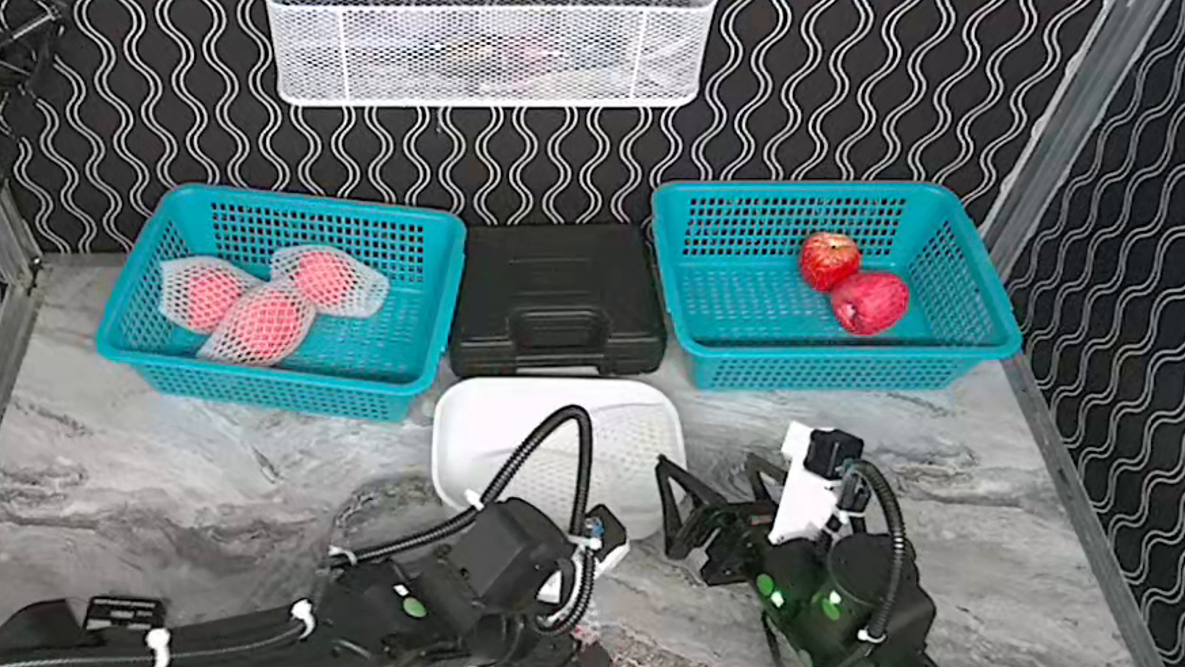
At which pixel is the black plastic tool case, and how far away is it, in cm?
(535, 300), 111.4 cm
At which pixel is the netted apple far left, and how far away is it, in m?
(197, 288), 1.099 m
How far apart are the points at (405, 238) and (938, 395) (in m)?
0.609
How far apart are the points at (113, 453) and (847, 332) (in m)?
0.823
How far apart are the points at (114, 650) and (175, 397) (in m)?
0.634
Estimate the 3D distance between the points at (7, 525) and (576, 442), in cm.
61.4
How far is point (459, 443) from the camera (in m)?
1.035
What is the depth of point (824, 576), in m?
0.662
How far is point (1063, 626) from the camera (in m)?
0.942
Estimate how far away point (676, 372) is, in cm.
112.7
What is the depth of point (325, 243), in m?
1.157
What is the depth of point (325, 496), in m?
1.040
